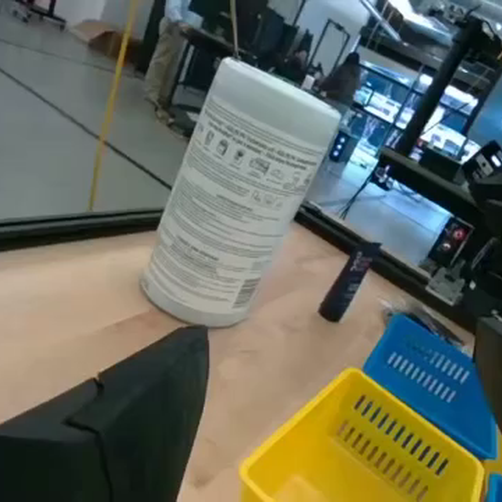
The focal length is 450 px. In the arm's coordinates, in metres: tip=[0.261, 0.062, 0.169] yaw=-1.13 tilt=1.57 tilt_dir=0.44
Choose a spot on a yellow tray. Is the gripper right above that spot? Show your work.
Yellow tray: at (354, 451)
Where the gripper would land: below the picture
Error right in the picture ≈ 0.114 m
Error up in the picture ≈ 0.169 m
Picture right, in the arm's axes = (cos(yaw), sin(yaw)) = (cos(-1.13), sin(-1.13)) = (0.427, -0.904)
Picture up, in the arm's axes = (-sin(yaw), cos(yaw)) = (0.904, 0.427)
Move = error right × picture right + error up × picture up = 0.114 × (0.427, -0.904) + 0.169 × (0.904, 0.427) = (0.201, -0.031) m
New position = tip + move = (0.261, 0.062) + (0.201, -0.031) = (0.462, 0.031) m
Distance to move = √(0.201² + (-0.031)²) = 0.203 m
Lined up (within 0.02 m)? 0.203 ≥ 0.02, so no
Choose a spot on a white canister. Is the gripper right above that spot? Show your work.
White canister: at (264, 130)
Where the gripper would land: below the picture
Error right in the picture ≈ -0.044 m
Error up in the picture ≈ 0.243 m
Picture right, in the arm's axes = (cos(yaw), sin(yaw)) = (cos(-1.13), sin(-1.13)) = (0.427, -0.904)
Picture up, in the arm's axes = (-sin(yaw), cos(yaw)) = (0.904, 0.427)
Move = error right × picture right + error up × picture up = -0.044 × (0.427, -0.904) + 0.243 × (0.904, 0.427) = (0.201, 0.144) m
New position = tip + move = (0.261, 0.062) + (0.201, 0.144) = (0.462, 0.206) m
Distance to move = √(0.201² + 0.144²) = 0.247 m
Lined up (within 0.02 m)? 0.247 ≥ 0.02, so no
